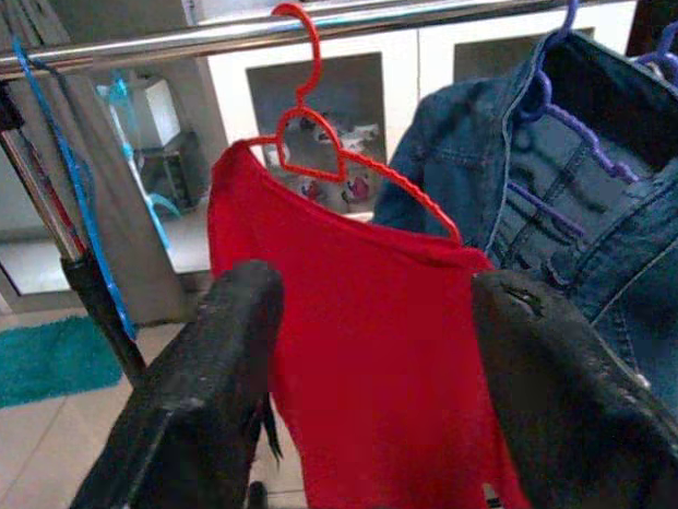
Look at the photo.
Query: camera to the point at x=275, y=201 distance pls
Result: 38.9 cm.
Query: What distance is the point at x=593, y=93 from the camera at?
Result: 33.3 cm.
Query: Please determine whether the point at x=507, y=326 is closer to the camera than the point at x=39, y=30. True or false?
Result: True.
Query: the depth at the point at x=186, y=346?
Result: 6.8 cm.
Query: Let me know the depth of the point at x=676, y=118.
Result: 29.6 cm.
Query: Looking at this photo, what's the depth of the point at x=275, y=333?
Result: 9.1 cm.
Query: If you measured straight from the point at x=39, y=30 to the point at x=593, y=93 with a ruler, what would you get?
Result: 107.0 cm.
Query: How far is it from the point at x=275, y=333 over to the point at x=676, y=118?
Result: 33.5 cm.
